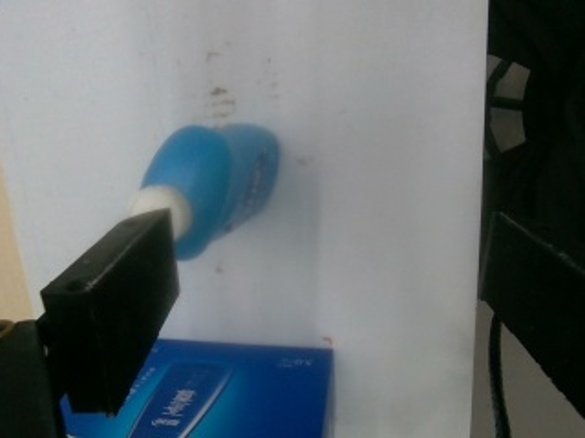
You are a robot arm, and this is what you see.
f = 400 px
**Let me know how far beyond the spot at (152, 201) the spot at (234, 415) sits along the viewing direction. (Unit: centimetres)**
From the viewpoint, the spot at (234, 415) is farther than the spot at (152, 201) by approximately 12.1 cm.

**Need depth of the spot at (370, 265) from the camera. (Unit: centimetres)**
The distance from the camera to the spot at (370, 265) is 39.3 cm.

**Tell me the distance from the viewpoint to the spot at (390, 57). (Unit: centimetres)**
In this image, the depth of the spot at (390, 57) is roughly 34.7 cm.

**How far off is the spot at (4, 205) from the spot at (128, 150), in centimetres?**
The distance separating the spot at (128, 150) and the spot at (4, 205) is roughly 18.6 cm.

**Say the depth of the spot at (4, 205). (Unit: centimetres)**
Measured from the camera, the spot at (4, 205) is 46.0 cm away.

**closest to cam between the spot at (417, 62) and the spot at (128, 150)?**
In the comparison between the spot at (417, 62) and the spot at (128, 150), the closer to the camera is the spot at (417, 62).

